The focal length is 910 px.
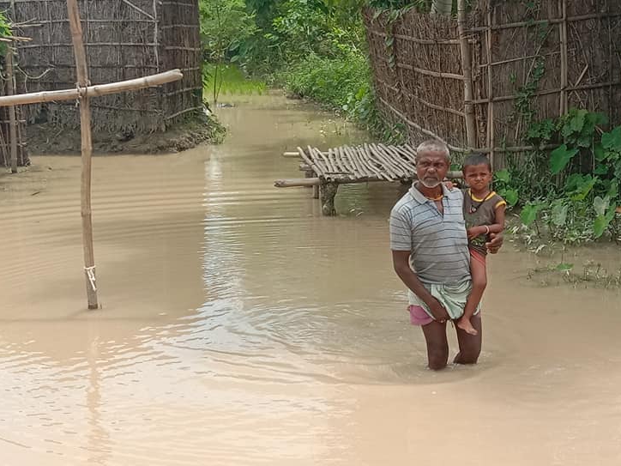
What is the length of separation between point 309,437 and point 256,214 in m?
5.19

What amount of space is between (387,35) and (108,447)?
8619 millimetres

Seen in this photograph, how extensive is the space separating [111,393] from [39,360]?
0.74 m

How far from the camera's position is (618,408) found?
4.17 m

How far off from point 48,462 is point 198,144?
422 inches

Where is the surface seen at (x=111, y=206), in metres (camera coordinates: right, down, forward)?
(-2.10, -0.28, 9.63)

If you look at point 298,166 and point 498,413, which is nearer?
point 498,413

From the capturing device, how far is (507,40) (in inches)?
330

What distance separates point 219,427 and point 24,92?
10360mm

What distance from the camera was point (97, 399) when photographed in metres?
4.57

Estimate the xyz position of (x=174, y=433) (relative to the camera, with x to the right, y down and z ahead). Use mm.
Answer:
(-614, 907, 4123)

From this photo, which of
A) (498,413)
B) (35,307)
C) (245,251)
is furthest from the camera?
(245,251)

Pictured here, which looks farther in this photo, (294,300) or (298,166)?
(298,166)

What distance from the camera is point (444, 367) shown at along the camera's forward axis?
471 centimetres

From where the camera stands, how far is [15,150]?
11.8 meters

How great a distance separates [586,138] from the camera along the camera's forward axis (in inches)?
324

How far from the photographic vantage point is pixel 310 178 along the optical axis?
8899mm

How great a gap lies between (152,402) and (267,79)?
2287cm

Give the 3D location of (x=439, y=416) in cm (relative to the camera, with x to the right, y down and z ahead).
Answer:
(59, 84, 417)

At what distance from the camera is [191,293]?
646 centimetres

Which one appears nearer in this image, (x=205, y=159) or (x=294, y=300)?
(x=294, y=300)

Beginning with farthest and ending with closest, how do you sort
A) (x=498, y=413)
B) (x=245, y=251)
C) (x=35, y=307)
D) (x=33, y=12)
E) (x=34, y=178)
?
(x=33, y=12) > (x=34, y=178) > (x=245, y=251) > (x=35, y=307) > (x=498, y=413)

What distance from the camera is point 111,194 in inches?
406
